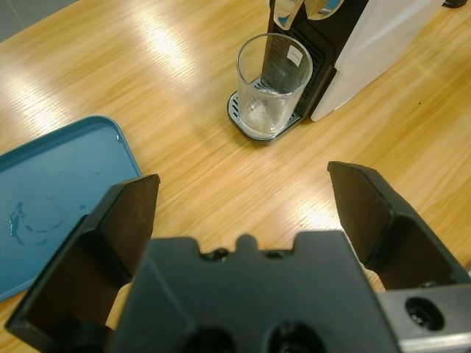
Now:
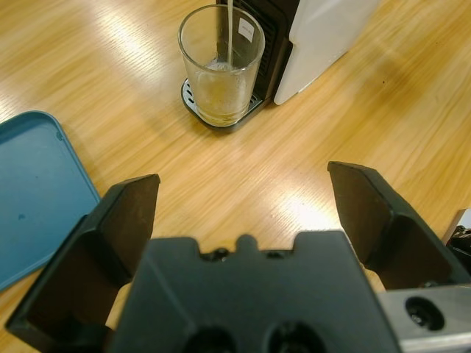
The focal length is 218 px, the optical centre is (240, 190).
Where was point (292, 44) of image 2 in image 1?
[336, 70]
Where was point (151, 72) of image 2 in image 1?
[200, 86]
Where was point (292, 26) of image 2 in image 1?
[339, 56]
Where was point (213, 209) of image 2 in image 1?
[248, 215]
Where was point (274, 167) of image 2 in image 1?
[307, 179]
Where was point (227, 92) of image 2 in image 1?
[272, 111]
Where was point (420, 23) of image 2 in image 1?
[459, 47]
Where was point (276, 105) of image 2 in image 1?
[312, 121]
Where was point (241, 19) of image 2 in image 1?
[291, 46]
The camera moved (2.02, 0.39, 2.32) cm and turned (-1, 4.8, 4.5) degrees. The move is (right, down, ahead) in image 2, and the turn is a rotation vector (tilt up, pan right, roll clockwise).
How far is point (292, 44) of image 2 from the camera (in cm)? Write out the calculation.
Same point in image 1: (336, 70)
Lens distortion: small
With the camera's turn undone = (336, 70) rotated by (1, -4.8, -4.5) degrees = (306, 62)
Parallax in y = 62 - 44 = 18 px
Pixels from centre = 62 - 190 = -128 px
Depth = (focal length * move down - pixels from centre * move ahead) / parallax = (218 * 0.39 - (-128) * 2.32) / 18 = (85.02 - (-296.96)) / 18 = 381.98 / 18 = 21.2 cm
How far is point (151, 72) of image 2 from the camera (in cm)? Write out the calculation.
Same point in image 1: (200, 86)
Lens distortion: small
With the camera's turn undone = (200, 86) rotated by (1, -4.8, -4.5) degrees = (172, 83)
Parallax in x = 172 - 151 = 21 px
Pixels from centre = 172 - 240 = -68 px
Depth = (focal length * move right - pixels from centre * move ahead) / parallax = (218 * 2.02 - (-68) * 2.32) / 21 = (440.36 - (-157.76)) / 21 = 598.12 / 21 = 28.5 cm
